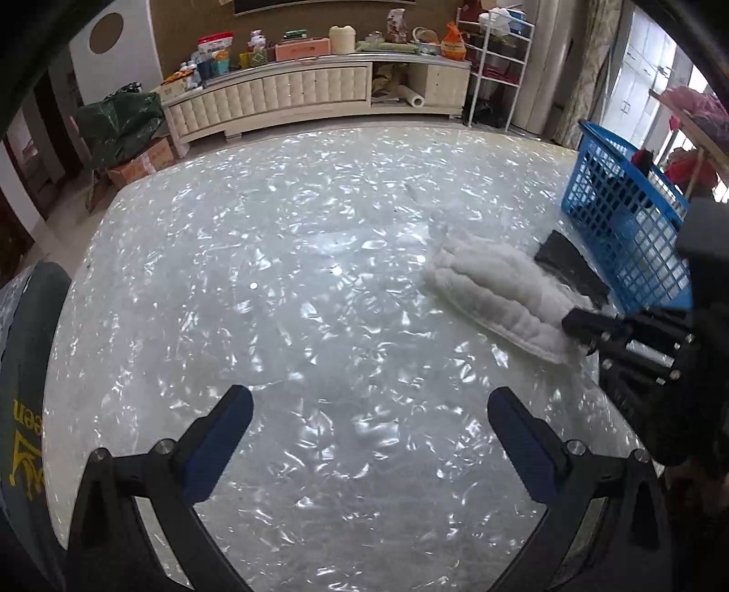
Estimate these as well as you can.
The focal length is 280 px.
<question>The glossy white table near (274, 319) or the spot at (345, 236), farther from camera?</question>
<answer>The spot at (345, 236).</answer>
<question>What depth does the camera see the spot at (546, 343) at?</question>
<answer>193 mm.</answer>
<question>Is the spot at (491, 102) in excess of 800 mm from the lens? Yes or no?</question>
<answer>Yes.</answer>
<question>Which of these two is further from the camera: the spot at (366, 246), the spot at (515, 316)?</question>
<answer>The spot at (366, 246).</answer>
<question>Distance of the spot at (415, 241) from the lens?</question>
<answer>257 mm.</answer>
<question>Compute the depth of the spot at (208, 436) in camera coordinates.</question>
<answer>68 mm.</answer>
<question>Estimate, in the real 3D scene, the distance from the spot at (366, 246) to the glossy white table near (274, 319).</question>
<answer>105 mm.</answer>
